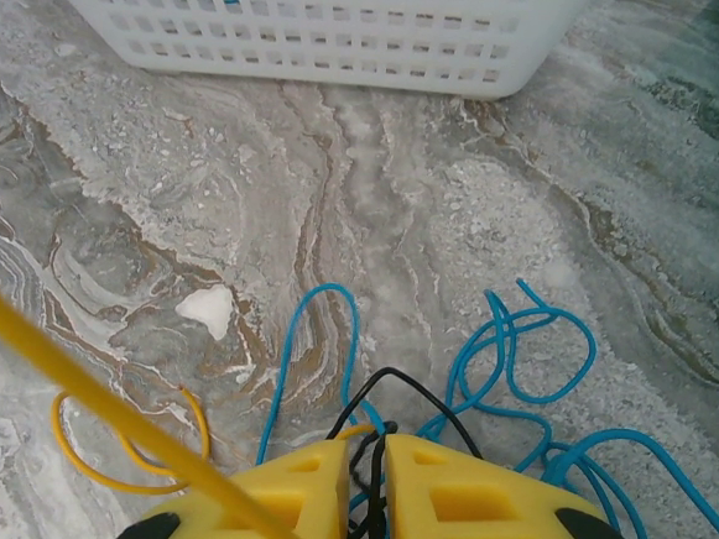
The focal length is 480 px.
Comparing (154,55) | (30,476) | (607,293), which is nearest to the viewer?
(30,476)

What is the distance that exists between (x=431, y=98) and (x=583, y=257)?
0.340 feet

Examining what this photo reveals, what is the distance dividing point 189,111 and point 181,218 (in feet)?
0.206

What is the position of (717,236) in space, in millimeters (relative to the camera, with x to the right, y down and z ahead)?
(140, -13, 187)

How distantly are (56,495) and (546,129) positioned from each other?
23.0cm

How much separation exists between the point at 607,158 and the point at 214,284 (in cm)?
17.2

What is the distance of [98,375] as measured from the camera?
0.156 metres

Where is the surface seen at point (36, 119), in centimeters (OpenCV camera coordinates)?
(-14.8, -6.9, 22.1)

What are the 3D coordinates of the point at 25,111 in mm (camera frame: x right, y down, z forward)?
(-155, -73, 223)

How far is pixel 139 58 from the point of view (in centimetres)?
22.2

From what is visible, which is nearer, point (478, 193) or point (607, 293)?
point (607, 293)

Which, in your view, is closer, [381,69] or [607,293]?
[607,293]

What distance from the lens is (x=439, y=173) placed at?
0.204 metres

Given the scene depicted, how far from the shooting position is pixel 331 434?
145mm

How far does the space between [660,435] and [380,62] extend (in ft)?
0.567

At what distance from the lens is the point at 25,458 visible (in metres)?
0.142

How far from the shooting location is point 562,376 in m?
0.156

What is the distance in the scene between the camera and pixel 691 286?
175 millimetres

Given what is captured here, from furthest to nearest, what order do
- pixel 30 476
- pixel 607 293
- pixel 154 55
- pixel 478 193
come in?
pixel 154 55
pixel 478 193
pixel 607 293
pixel 30 476

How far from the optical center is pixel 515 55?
7.58 inches

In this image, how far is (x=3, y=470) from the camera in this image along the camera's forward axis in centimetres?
14.0

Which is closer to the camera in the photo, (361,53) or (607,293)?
(607,293)

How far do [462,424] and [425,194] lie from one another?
93 mm
